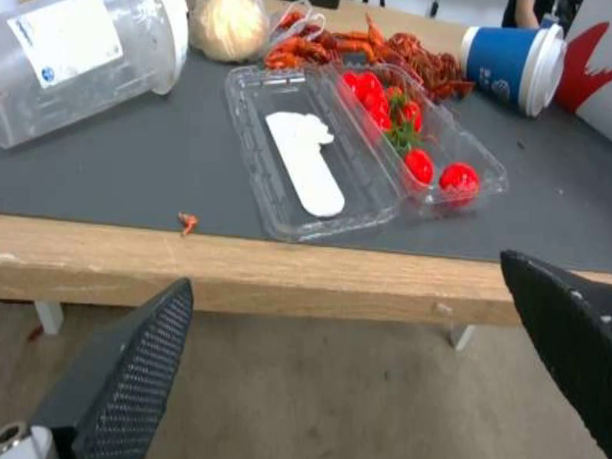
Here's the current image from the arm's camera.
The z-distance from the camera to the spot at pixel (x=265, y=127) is 34.2 cm.
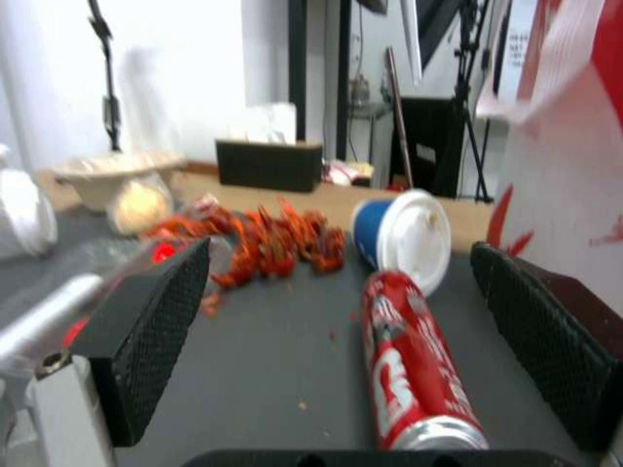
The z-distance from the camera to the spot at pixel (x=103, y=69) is 88.7 cm.
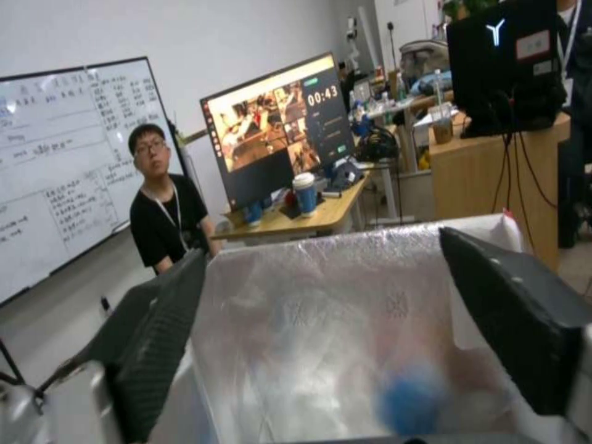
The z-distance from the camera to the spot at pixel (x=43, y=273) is 180.8 cm.
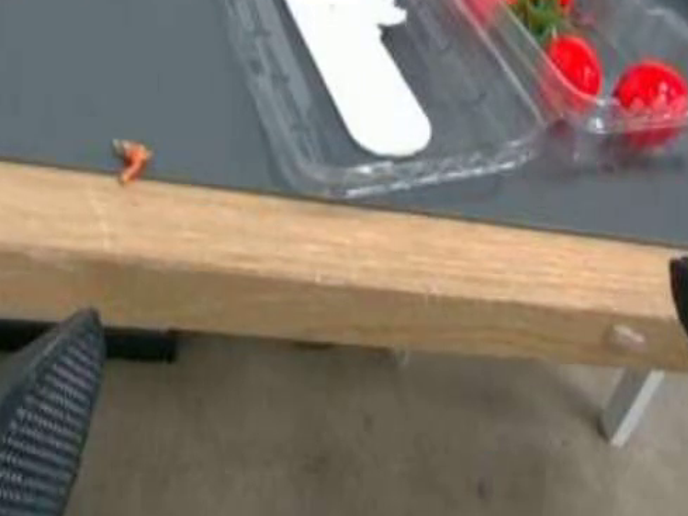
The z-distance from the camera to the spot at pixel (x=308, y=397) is 114.3 cm.
